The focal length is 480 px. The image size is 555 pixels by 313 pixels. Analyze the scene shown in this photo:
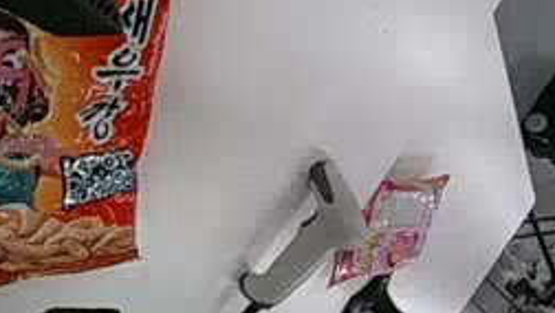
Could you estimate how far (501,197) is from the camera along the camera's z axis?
1228 mm

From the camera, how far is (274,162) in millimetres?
467

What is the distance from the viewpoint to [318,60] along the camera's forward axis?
440 mm

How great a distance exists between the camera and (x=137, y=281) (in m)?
0.421

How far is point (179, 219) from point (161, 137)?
0.284 feet

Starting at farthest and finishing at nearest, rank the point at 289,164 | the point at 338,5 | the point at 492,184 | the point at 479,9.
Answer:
the point at 492,184 > the point at 479,9 > the point at 289,164 > the point at 338,5

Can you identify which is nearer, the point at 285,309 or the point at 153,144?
the point at 153,144

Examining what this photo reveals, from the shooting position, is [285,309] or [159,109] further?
[285,309]

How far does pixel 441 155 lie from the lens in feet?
2.788

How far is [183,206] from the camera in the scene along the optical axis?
0.415 metres

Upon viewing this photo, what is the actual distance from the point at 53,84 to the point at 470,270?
1.323 metres

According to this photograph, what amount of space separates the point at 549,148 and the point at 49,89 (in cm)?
354.7

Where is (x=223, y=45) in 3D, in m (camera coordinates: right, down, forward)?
(-0.040, -0.084, 0.365)

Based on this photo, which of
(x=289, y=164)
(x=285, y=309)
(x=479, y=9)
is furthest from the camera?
(x=285, y=309)

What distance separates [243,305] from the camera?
54.5cm

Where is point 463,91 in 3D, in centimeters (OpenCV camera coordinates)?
(31.1, -10.8, 78.6)

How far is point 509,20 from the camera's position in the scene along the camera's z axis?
7.932 feet

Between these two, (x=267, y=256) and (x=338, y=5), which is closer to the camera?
(x=338, y=5)

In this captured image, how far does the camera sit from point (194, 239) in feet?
1.456

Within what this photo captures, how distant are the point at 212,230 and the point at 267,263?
0.110 meters

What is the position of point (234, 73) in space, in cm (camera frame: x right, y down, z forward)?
(-3.4, -6.6, 38.5)

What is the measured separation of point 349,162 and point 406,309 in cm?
72.0

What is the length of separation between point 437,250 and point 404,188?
46.1 centimetres
